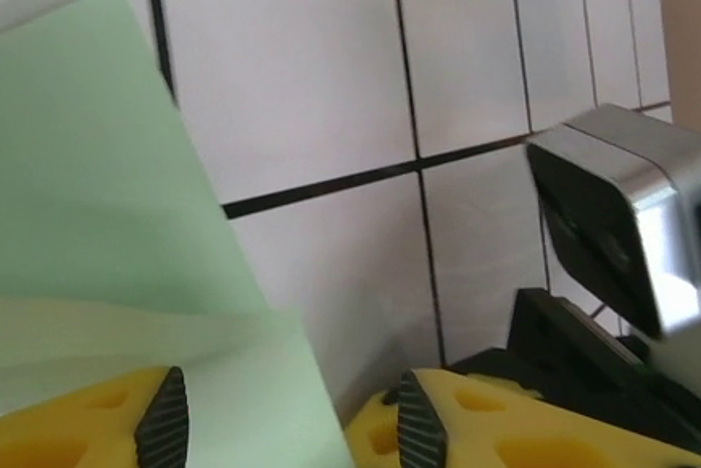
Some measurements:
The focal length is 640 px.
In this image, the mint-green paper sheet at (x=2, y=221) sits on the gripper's left.
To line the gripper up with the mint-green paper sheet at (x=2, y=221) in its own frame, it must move 14 millimeters up.
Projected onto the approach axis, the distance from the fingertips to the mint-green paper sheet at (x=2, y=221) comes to 26 millimeters.
